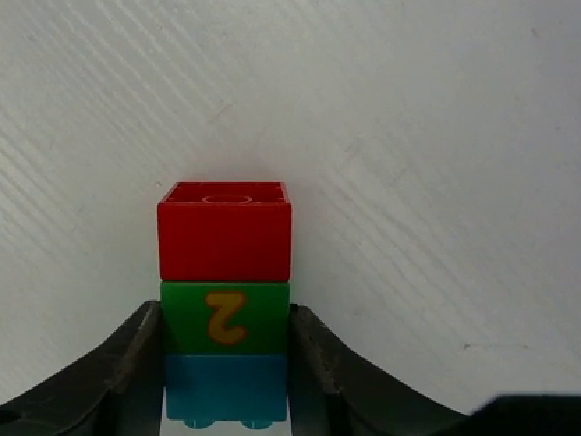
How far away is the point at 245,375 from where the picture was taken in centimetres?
13.6

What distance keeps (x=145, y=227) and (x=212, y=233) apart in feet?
0.125

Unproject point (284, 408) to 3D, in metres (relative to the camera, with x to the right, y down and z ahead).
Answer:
(-0.002, 0.049, 0.139)

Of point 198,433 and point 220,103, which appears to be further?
point 198,433

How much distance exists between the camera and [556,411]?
35 millimetres

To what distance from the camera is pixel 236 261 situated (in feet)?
0.428

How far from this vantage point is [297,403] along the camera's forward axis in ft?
0.390

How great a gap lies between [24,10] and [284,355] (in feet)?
0.379

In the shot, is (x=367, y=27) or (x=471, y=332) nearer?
(x=367, y=27)

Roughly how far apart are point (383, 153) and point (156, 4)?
0.243ft

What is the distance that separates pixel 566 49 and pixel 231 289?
0.358 ft

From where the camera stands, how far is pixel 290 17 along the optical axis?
14.9 centimetres

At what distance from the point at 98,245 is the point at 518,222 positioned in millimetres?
122

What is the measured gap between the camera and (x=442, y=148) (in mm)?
159

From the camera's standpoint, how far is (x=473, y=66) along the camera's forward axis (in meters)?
0.155

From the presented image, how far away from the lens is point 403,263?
0.543 feet

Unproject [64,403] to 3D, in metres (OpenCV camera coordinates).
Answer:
(-0.033, 0.027, 0.076)

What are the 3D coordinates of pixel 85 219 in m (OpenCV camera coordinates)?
(-0.060, 0.000, 0.156)

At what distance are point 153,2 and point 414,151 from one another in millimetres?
82

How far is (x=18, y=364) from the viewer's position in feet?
0.540

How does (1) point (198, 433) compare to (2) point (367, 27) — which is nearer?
(2) point (367, 27)
